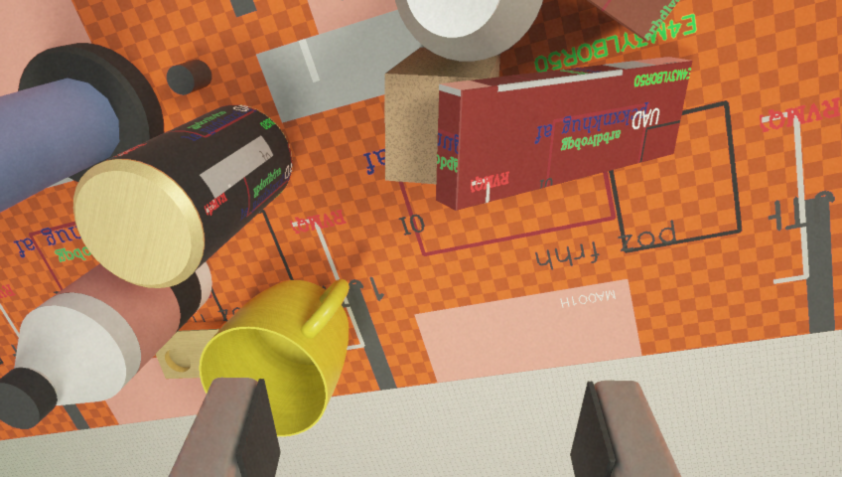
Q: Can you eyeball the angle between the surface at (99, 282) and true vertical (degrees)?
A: Roughly 0 deg.
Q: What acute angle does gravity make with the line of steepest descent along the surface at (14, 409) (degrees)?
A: Roughly 90 deg.
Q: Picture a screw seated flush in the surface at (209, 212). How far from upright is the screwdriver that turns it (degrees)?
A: Roughly 90 deg.
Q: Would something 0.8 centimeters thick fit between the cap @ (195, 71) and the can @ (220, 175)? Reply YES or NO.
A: YES.
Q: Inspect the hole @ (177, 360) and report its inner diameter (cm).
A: Roughly 2.1 centimeters.
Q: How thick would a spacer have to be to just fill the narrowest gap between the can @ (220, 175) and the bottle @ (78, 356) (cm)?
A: Roughly 5.2 centimeters.
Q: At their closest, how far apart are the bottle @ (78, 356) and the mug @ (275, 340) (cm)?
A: Roughly 3.0 centimeters.
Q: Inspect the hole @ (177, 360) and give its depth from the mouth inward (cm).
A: Roughly 0.6 centimeters.
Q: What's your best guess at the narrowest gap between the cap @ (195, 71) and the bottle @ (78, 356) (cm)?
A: Roughly 11.0 centimeters.
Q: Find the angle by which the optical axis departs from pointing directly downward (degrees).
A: Roughly 27 deg.
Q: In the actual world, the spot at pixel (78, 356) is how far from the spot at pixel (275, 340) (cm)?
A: Roughly 14.0 centimeters.
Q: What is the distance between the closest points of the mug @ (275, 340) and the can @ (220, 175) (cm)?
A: Roughly 5.2 centimeters.
